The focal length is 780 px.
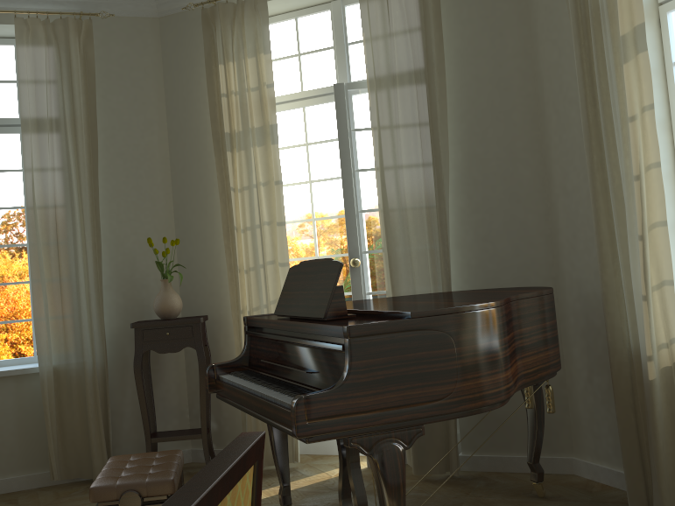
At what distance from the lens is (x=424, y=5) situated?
5.03 meters

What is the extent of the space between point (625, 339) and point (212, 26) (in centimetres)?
357

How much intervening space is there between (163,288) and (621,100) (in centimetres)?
332

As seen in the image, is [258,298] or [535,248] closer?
[535,248]

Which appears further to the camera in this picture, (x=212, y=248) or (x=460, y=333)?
(x=212, y=248)

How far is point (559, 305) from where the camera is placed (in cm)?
493

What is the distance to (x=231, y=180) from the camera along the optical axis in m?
5.62

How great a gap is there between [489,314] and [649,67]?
1.56m

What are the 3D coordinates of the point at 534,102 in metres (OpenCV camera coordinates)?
(1.25, -0.96, 4.98)

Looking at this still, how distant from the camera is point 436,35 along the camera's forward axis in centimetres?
503

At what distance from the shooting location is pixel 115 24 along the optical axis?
19.4ft

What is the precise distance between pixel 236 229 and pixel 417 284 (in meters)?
1.39

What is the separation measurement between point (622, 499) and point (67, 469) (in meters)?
3.69

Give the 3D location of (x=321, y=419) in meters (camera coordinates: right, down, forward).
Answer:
(-0.06, 0.64, 3.00)

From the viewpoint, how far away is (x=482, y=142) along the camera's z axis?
16.7 feet

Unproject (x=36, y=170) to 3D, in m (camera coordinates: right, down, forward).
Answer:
(-2.20, -0.60, 5.54)

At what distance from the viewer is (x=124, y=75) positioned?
5.92 m

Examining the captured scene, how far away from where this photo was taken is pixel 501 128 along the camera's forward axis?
16.6 feet

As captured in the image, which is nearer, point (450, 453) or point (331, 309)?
point (331, 309)

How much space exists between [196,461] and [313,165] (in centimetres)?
244

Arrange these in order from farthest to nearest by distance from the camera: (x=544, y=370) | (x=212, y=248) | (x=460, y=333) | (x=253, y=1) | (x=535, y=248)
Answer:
(x=212, y=248), (x=253, y=1), (x=535, y=248), (x=544, y=370), (x=460, y=333)

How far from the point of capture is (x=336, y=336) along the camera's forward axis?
10.5 feet

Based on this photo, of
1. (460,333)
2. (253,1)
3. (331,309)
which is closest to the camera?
(460,333)
